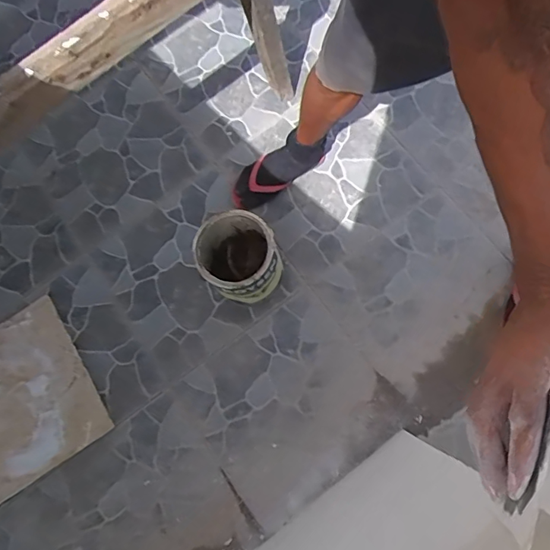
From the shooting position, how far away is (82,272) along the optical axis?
1085mm

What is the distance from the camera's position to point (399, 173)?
1081 mm

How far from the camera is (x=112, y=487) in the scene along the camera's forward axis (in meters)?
0.989

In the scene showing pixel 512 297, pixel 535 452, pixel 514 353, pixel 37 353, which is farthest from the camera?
pixel 37 353

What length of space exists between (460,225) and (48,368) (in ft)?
3.151

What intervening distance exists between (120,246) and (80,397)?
1.144ft

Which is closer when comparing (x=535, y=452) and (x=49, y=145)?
(x=535, y=452)

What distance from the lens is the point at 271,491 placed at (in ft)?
3.148

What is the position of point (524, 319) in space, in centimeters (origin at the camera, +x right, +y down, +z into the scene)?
(18.1, 3.2, 33.3)

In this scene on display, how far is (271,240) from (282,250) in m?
0.175

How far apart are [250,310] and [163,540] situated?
1.638 feet

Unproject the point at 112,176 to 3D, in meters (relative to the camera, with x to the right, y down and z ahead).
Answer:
(-0.403, -0.246, 1.168)

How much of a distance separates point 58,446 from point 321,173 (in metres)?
0.846

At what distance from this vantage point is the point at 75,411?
1.023m

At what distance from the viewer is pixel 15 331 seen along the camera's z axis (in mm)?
1064

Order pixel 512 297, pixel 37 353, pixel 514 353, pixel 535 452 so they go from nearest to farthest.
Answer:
pixel 535 452 < pixel 514 353 < pixel 512 297 < pixel 37 353

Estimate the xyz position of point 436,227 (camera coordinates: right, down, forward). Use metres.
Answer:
(0.361, -0.107, 1.029)

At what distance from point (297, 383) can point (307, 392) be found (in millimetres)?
27

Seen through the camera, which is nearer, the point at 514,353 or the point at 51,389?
the point at 514,353

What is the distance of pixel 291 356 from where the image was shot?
3.343 feet

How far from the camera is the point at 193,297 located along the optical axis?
106.7cm

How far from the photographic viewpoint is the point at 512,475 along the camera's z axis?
0.283 m
